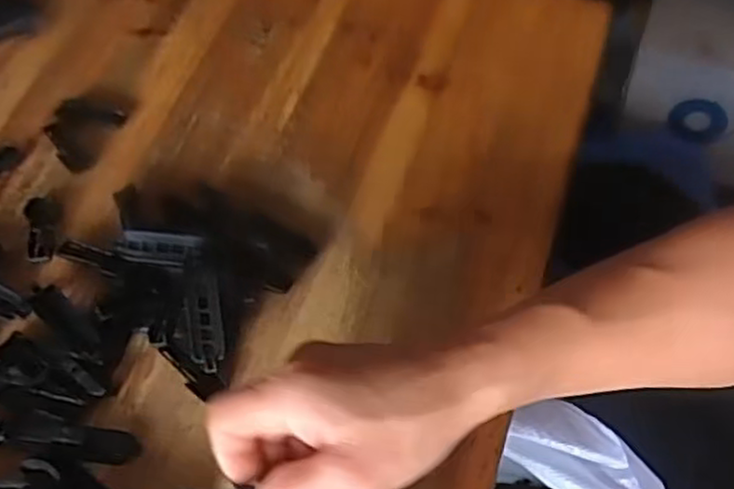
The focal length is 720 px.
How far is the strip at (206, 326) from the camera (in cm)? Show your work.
Edges: (198, 265), (210, 375)
Actual size ≈ 6.4 cm
Apparent size = √((210 - 198)² + (375 - 265)²) = 111 px
Depth = focal length × actual size / apparent size = 720 × 6.4 / 111 = 41.5 cm
